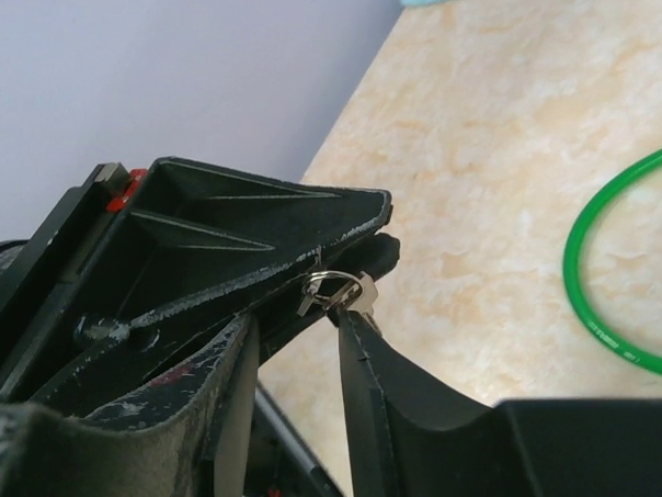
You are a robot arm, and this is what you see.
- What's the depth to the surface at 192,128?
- 25.8in or so.
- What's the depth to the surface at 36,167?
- 22.4in or so.
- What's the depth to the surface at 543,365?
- 14.8in or so.
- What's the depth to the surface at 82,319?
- 5.0in or so.
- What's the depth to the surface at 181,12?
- 23.6in or so.
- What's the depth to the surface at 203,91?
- 25.5in or so.
